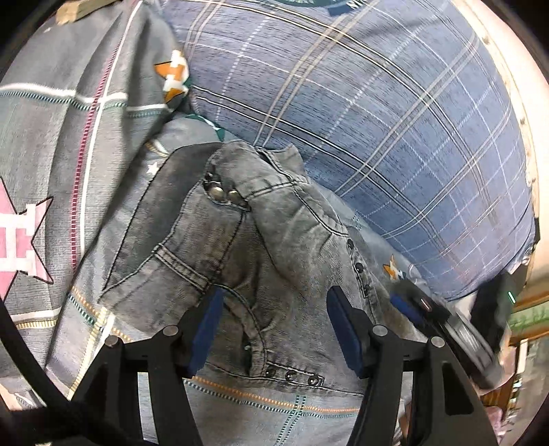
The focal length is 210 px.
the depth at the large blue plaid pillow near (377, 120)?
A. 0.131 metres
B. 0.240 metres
B
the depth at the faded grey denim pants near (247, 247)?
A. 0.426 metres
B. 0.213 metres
B
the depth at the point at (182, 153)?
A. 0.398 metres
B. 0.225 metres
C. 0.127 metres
B
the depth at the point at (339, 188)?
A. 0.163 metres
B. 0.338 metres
B
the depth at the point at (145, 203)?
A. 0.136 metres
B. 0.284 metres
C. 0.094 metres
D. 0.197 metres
D
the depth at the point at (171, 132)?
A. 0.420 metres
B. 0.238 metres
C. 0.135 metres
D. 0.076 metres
B
